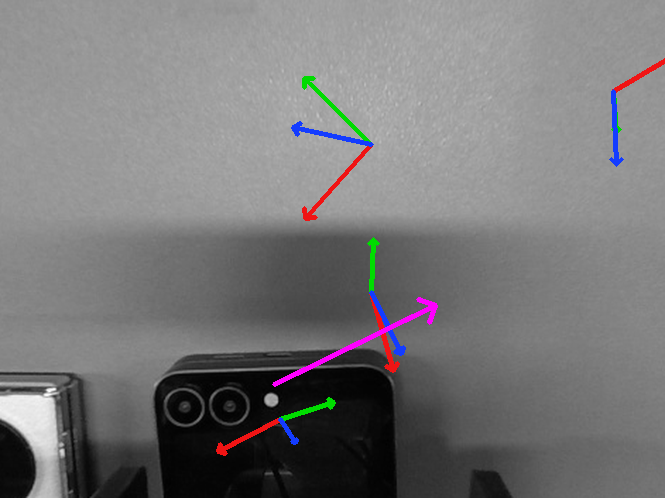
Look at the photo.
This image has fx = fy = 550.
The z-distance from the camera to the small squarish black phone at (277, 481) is 15.4 cm.
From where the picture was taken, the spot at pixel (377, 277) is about 16.5 cm away.
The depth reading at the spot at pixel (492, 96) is 15.8 cm.
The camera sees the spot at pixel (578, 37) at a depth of 15.6 cm.
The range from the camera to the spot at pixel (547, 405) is 16.9 cm.
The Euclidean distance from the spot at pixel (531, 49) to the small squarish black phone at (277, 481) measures 14.3 cm.
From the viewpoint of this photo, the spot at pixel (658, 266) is 16.3 cm away.
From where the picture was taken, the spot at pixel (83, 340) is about 17.0 cm away.
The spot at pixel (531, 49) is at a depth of 15.7 cm.
